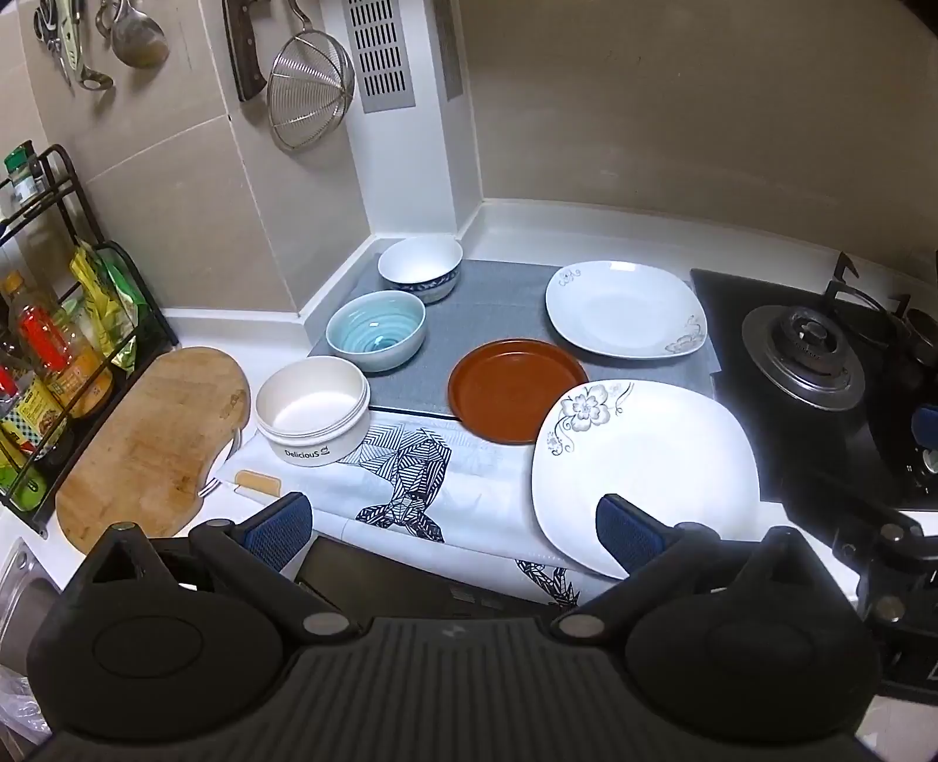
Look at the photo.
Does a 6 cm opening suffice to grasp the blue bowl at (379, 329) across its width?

no

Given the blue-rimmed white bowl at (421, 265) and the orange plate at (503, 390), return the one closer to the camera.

the orange plate

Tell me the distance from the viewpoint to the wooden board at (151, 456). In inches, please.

~17.9 in

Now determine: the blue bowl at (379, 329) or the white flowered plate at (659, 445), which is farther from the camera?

the blue bowl

